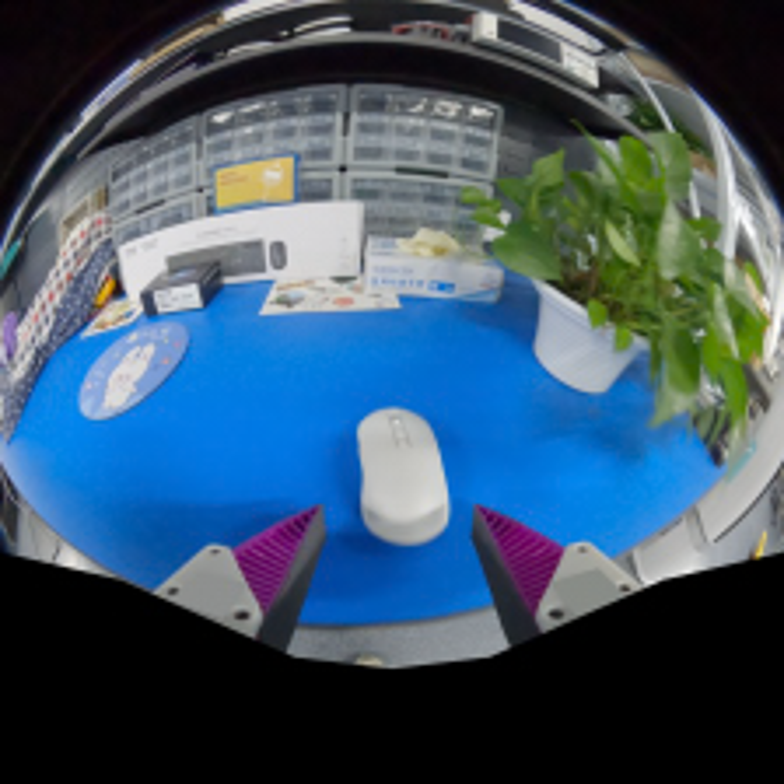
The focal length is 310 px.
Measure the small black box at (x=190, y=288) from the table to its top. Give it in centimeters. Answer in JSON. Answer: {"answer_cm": 5.2}
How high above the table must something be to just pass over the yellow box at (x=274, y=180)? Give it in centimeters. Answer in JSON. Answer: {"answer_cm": 21.7}
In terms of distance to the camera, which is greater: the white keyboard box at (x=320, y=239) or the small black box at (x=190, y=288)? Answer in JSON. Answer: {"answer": "white keyboard box"}
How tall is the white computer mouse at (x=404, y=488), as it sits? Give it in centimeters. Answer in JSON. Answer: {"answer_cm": 3.5}
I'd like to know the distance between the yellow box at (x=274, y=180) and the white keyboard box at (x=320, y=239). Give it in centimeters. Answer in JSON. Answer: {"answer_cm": 13.7}
